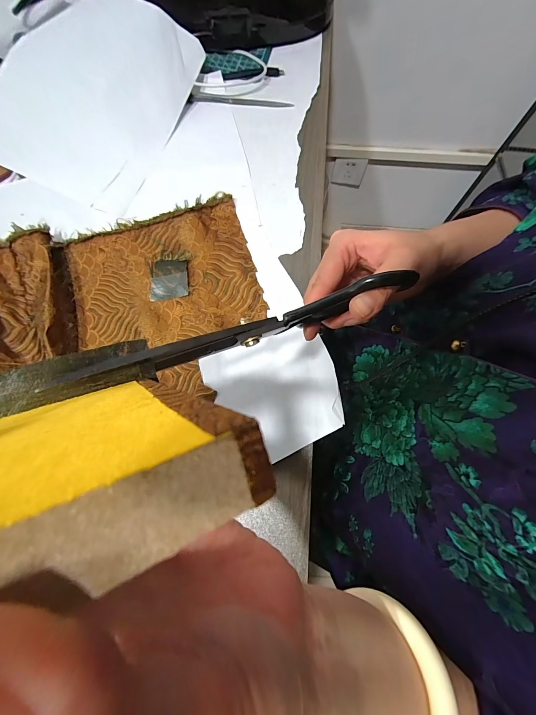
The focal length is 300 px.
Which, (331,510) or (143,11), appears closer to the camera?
(331,510)

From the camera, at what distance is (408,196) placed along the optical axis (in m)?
0.972

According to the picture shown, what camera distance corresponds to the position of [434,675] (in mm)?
147

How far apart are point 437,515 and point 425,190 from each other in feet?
3.435

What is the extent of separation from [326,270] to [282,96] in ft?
1.176

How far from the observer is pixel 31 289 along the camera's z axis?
32.2cm

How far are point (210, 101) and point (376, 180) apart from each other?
67.0 centimetres

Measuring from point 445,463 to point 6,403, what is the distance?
0.849 ft

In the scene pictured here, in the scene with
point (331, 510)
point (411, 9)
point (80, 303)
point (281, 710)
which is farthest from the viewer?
point (411, 9)

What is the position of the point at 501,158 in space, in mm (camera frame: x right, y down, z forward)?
(595, -506, 768)

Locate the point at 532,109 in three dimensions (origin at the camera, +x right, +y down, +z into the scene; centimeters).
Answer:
(58.3, -54.6, 66.4)

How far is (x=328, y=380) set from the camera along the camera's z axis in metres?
0.313

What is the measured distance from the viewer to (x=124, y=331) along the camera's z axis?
0.335m

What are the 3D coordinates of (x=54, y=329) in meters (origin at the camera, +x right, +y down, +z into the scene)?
(-0.216, -0.028, 0.304)

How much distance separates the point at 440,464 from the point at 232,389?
7.65 inches

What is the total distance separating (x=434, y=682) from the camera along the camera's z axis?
14.6 cm

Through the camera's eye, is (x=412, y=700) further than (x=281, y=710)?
Yes

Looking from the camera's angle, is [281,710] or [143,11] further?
[143,11]

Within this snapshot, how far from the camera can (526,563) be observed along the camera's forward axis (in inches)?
5.96

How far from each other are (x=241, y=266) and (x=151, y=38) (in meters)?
0.331

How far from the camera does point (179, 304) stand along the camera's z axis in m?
0.344

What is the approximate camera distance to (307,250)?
36.2 centimetres

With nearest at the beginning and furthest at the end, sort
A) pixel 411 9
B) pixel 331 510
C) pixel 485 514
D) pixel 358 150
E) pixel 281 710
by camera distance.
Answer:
1. pixel 281 710
2. pixel 485 514
3. pixel 331 510
4. pixel 411 9
5. pixel 358 150
